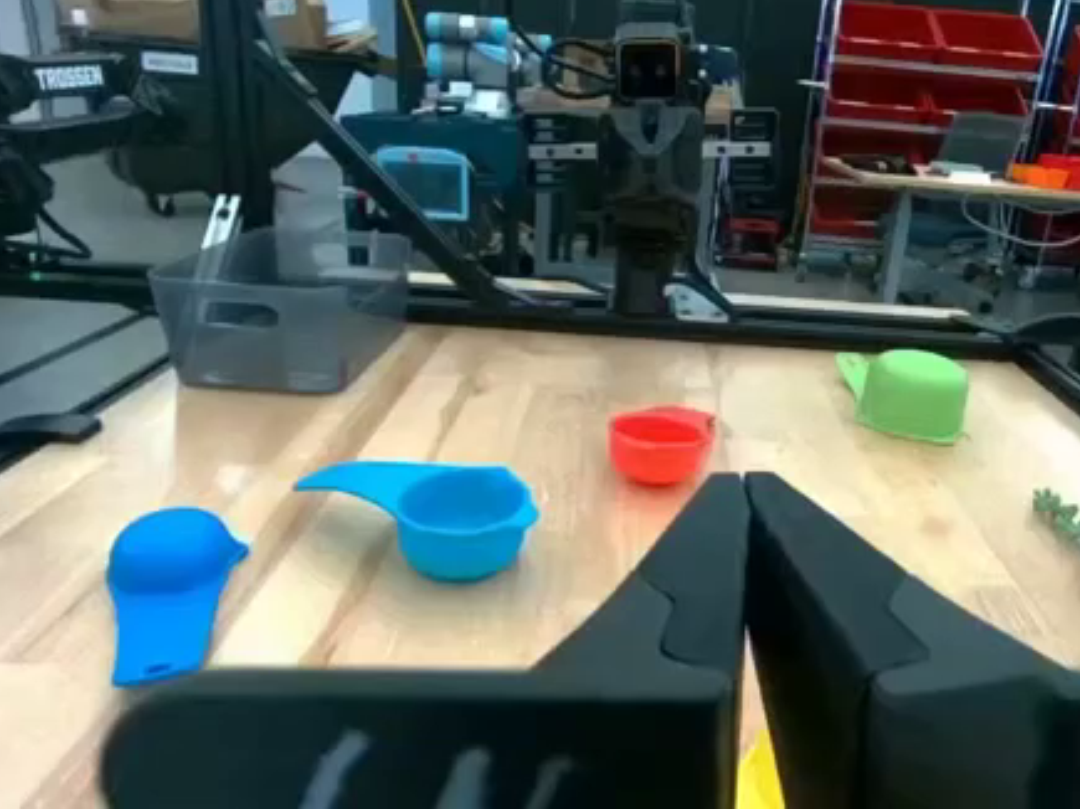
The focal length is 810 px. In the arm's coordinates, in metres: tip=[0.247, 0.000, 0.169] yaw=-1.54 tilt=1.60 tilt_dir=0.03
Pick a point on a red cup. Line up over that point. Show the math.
Red cup: pixel (664, 438)
Where the gripper would land: below the picture
Error right in the picture: about 0.002 m
Error up in the picture: about 0.363 m
Picture right, in the arm's axes = (cos(yaw), sin(yaw)) = (cos(-1.54), sin(-1.54)) = (0.031, -1.000)
Picture up, in the arm's axes = (-sin(yaw), cos(yaw)) = (1.000, 0.031)
Move = error right * picture right + error up * picture up = 0.002 * (0.031, -1.000) + 0.363 * (1.000, 0.031) = (0.363, 0.009) m
Target = tip + move = (0.247, 0.000) + (0.363, 0.009) = (0.610, 0.009) m
Distance to move = sqrt(0.363^2 + 0.009^2) = 0.363 m
Lined up to begin with (within 0.02 m)? 0.363 >= 0.02, so no
